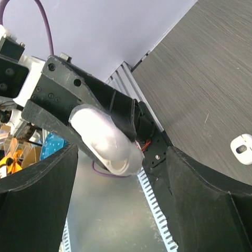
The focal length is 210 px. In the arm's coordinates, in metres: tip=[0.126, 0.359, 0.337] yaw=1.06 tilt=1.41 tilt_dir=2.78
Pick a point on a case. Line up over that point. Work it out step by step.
Case: at (105, 139)
Going straight down, the gripper lands at: (121, 150)
Offset right in the image ≈ 0.001 m
Offset up in the image ≈ 0.003 m
Image right, in the arm's axes = (cos(yaw), sin(yaw)) = (cos(1.06), sin(1.06)) = (0.489, 0.872)
Image up, in the arm's axes = (-sin(yaw), cos(yaw)) = (-0.872, 0.489)
Move = offset right × image right + offset up × image up = 0.001 × (0.489, 0.872) + 0.003 × (-0.872, 0.489) = (-0.002, 0.002) m
Goal = tip + move = (0.126, 0.359) + (-0.002, 0.002) = (0.124, 0.361) m
Length of the move = √((-0.002)² + 0.002²) = 0.003 m
Lined up before moving (within 0.02 m)? 0.003 < 0.02, so yes
